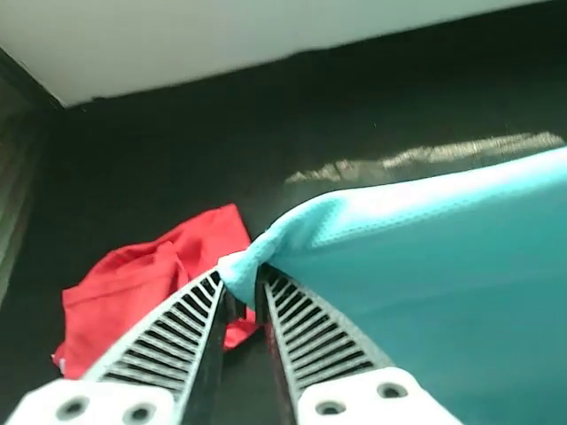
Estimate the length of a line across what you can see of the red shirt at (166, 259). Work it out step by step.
Physical size ≈ 23.0 cm
Opposite edges: (65, 338), (235, 206)
Size in the image = √((235 - 65)² + (338 - 206)²) = 215 px
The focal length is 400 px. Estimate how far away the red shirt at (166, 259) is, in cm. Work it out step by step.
Distance from the camera = focal length × physical size / size in the image = 400 × 23.0 / 215 = 42.8 cm
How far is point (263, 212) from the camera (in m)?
0.45
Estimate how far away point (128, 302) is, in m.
0.43
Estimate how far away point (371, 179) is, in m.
0.43
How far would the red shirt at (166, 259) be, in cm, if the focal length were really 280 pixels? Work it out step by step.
Distance from the camera = focal length × physical size / size in the image = 280 × 23.0 / 215 = 30.0 cm
